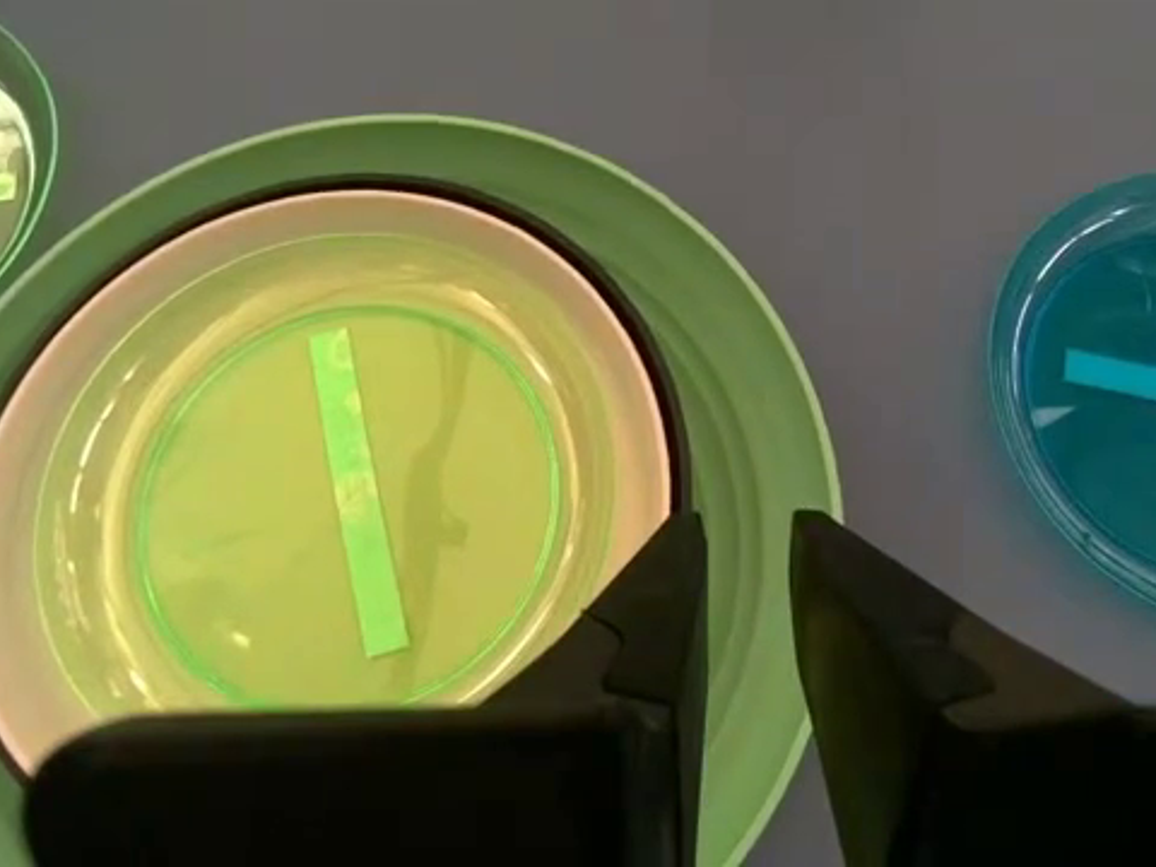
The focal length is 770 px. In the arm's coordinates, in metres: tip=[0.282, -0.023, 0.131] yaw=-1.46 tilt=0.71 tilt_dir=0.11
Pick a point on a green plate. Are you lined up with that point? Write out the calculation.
Green plate: at (762, 461)
Where the gripper would land if lowered vertically: (701, 647)
Error right in the picture: about 0.018 m
Error up in the picture: about 0.052 m
Picture right, in the arm's axes = (cos(yaw), sin(yaw)) = (cos(-1.46), sin(-1.46)) = (0.111, -0.994)
Picture up, in the arm's axes = (-sin(yaw), cos(yaw)) = (0.994, 0.111)
Move = error right * picture right + error up * picture up = 0.018 * (0.111, -0.994) + 0.052 * (0.994, 0.111) = (0.054, -0.012) m
Goal = tip + move = (0.282, -0.023) + (0.054, -0.012) = (0.336, -0.035) m
Length of the move = sqrt(0.054^2 + (-0.012)^2) = 0.055 m
Lined up (within 0.02 m)? 0.055 >= 0.02, so no
